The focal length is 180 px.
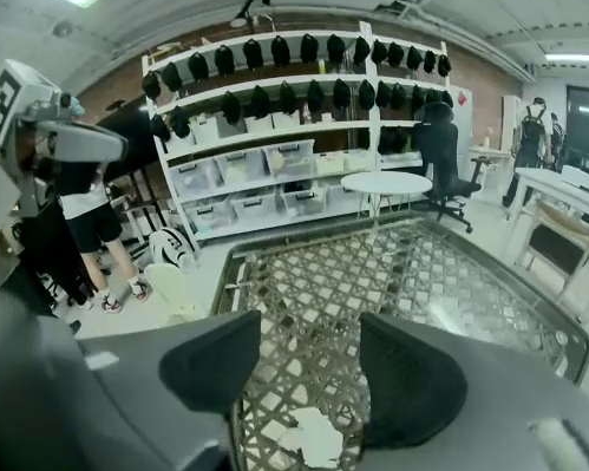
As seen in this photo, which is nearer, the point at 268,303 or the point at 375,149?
the point at 268,303

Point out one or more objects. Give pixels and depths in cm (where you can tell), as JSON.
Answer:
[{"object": "mesh bench", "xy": [403, 270]}, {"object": "bin", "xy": [170, 282], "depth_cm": 58.1}, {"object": "trash", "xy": [312, 437]}]

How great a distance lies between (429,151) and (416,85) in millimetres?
702

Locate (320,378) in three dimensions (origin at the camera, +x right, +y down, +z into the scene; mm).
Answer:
(32, 198, 209)

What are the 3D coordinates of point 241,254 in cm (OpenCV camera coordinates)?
(-15.3, 5.5, 50.7)

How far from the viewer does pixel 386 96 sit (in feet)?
3.907

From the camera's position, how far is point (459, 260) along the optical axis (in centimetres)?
31.7

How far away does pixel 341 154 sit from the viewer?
1.488 meters

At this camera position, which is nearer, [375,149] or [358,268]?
[358,268]

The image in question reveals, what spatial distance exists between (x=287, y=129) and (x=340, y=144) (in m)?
0.925

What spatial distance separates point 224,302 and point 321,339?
20.5 centimetres

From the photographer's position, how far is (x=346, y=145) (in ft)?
6.644

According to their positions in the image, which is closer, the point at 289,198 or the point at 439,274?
the point at 439,274

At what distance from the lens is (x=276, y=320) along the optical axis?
1.006 ft

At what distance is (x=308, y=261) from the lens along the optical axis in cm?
44.1

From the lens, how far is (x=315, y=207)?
168.7 centimetres

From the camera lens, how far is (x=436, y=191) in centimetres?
131.3

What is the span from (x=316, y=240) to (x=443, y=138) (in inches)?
58.41
